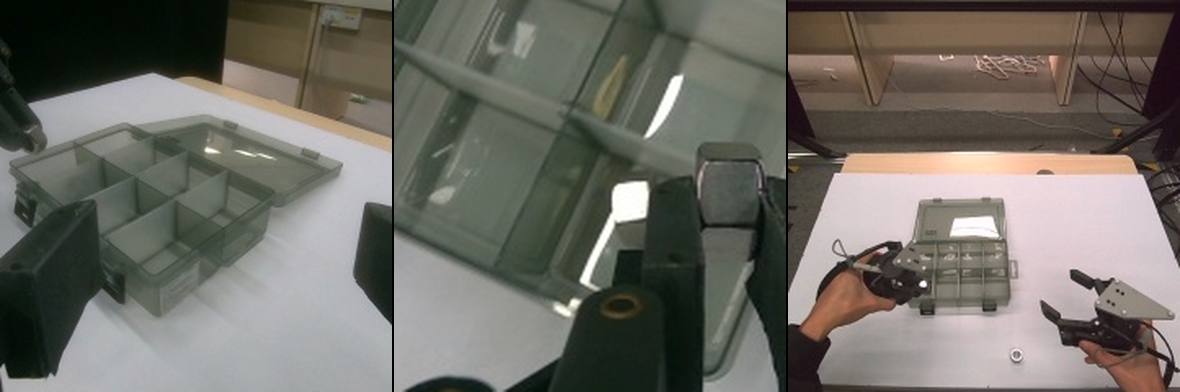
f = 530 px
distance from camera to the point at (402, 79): 215 mm
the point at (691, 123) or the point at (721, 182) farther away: the point at (691, 123)
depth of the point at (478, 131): 204 mm
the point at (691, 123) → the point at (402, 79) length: 112 mm
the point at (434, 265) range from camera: 201 mm
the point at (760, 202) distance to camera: 89 mm
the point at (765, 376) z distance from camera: 163 mm
